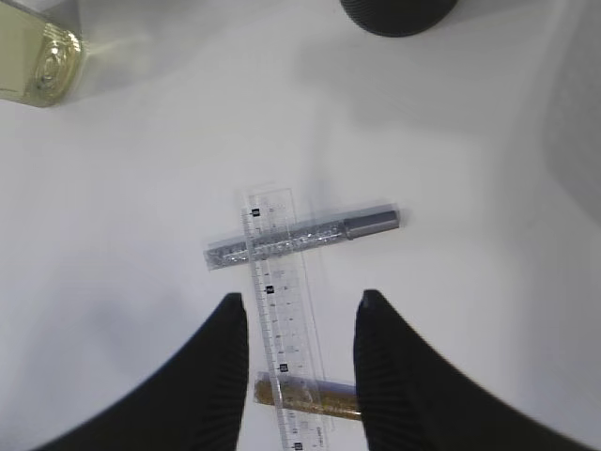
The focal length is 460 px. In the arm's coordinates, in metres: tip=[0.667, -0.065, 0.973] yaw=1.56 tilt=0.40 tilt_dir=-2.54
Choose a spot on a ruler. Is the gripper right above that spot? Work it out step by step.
Ruler: pixel (278, 272)
Where the gripper would land: (356, 221)
Gap right in the picture ≈ -0.054 m
Gap up in the picture ≈ -0.038 m
Picture right, in the arm's axes = (cos(yaw), sin(yaw)) = (cos(1.56), sin(1.56)) = (0.011, 1.000)
Picture up, in the arm's axes = (-sin(yaw), cos(yaw)) = (-1.000, 0.011)
Move = gap right × picture right + gap up × picture up = -0.054 × (0.011, 1.000) + (-0.038) × (-1.000, 0.011) = (0.037, -0.054) m
New position = tip + move = (0.667, -0.065) + (0.037, -0.054) = (0.704, -0.119) m
Length of the move = √(0.037² + (-0.054)²) = 0.065 m
Lined up (within 0.02 m)? 0.065 ≥ 0.02, so no
